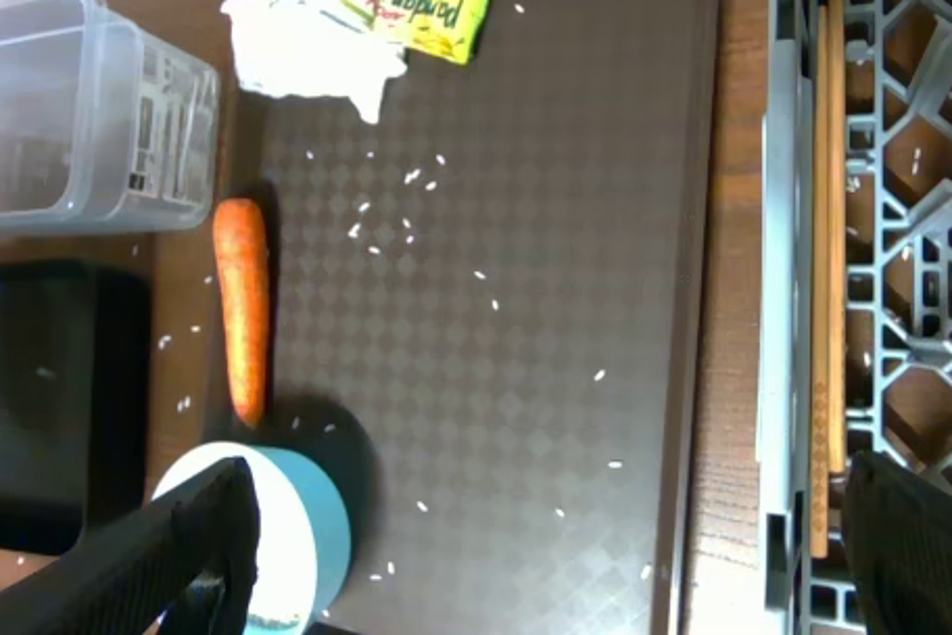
the orange carrot at (239,222) left/right from fingers: Left by 19.1 cm
the light-blue cup at (303,552) depth along approach from the jaw tips: 17.8 cm
gripper advance needed to reach the orange carrot at (239,222): 30.5 cm
